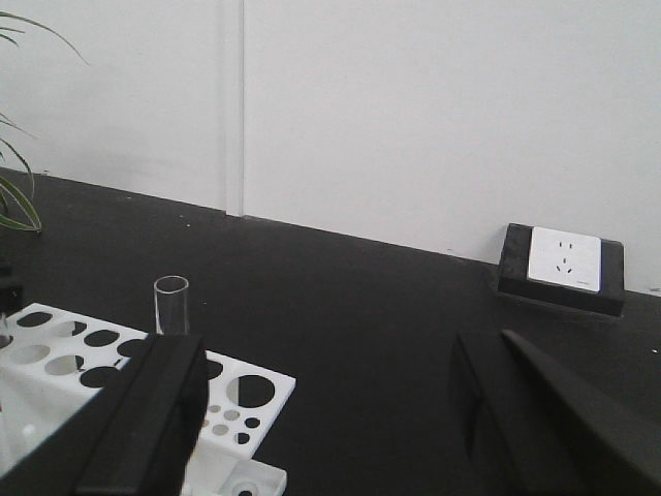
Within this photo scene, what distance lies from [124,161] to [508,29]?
0.657m

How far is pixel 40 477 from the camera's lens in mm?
69

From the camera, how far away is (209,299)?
0.607 metres

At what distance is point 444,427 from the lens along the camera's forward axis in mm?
442

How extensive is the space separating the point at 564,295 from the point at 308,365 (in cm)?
35.2

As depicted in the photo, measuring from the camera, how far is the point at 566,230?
2.332ft

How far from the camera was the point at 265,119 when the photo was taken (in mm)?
795

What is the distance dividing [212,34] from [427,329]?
53.4 centimetres

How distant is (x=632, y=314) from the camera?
0.650 meters

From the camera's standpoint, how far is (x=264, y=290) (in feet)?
2.083

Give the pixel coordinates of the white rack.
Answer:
[253,397]

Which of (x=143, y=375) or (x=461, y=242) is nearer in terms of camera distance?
(x=143, y=375)

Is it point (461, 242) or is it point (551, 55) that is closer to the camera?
point (551, 55)

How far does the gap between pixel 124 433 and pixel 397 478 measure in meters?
0.356

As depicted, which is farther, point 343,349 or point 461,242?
point 461,242

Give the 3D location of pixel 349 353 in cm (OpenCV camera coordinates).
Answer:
(2.2, 12.7, 52.8)

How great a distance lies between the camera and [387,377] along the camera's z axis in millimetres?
498

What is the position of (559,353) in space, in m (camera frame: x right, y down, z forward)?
(0.251, 0.133, 0.558)
